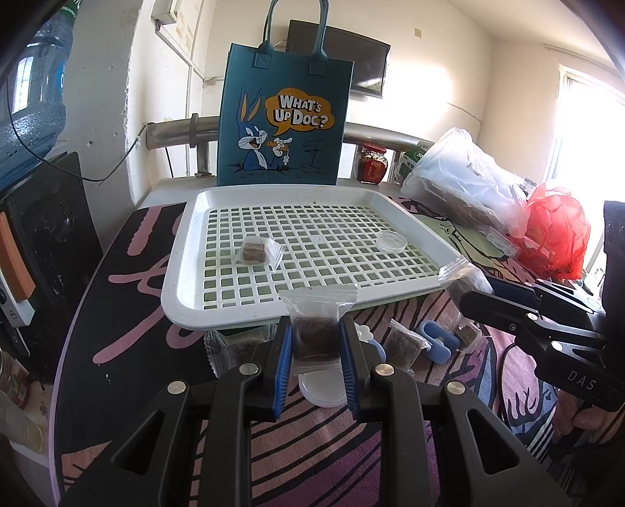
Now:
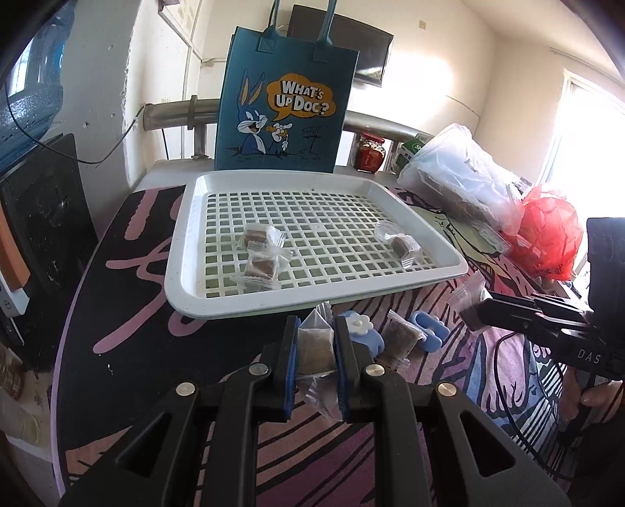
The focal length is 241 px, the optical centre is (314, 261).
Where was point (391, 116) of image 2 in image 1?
[393, 126]
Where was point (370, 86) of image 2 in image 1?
[371, 98]
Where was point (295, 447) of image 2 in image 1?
[291, 462]
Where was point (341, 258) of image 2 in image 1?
[342, 269]
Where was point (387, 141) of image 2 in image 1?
[389, 151]
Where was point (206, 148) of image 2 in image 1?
[209, 166]
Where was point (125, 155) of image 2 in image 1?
[128, 174]
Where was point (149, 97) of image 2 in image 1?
[151, 116]
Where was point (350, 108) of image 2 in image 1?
[349, 120]
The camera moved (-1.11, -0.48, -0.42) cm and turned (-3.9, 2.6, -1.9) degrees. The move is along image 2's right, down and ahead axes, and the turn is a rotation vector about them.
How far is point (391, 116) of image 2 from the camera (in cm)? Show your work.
Match in image 1: (393, 126)
Lens distortion: too large to triangulate
Depth ≈ 158.5 cm
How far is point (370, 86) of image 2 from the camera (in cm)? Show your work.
Match in image 1: (371, 98)
Lens distortion: too large to triangulate
Depth ≈ 137.4 cm
